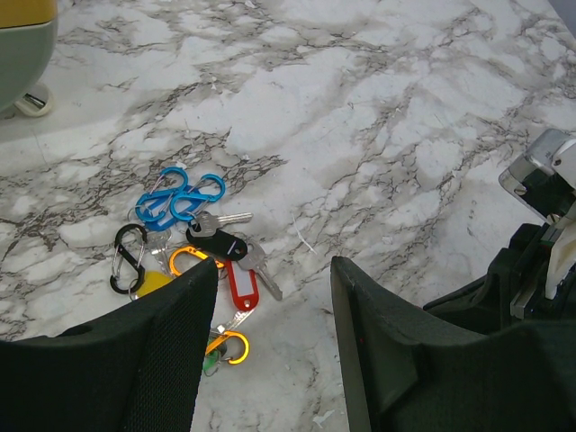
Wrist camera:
the black tag seen at x=223, y=244 distance from viewpoint (centimeters): 26.8
the red tag seen at x=241, y=283 distance from the black tag seen at x=223, y=244 (centimeters): 3.3
the red tag seen at x=241, y=283 distance from viewpoint (centimeters): 26.8
closer to viewer the black clip seen at x=129, y=258 vs pixel x=352, y=129: black clip seen at x=129, y=258
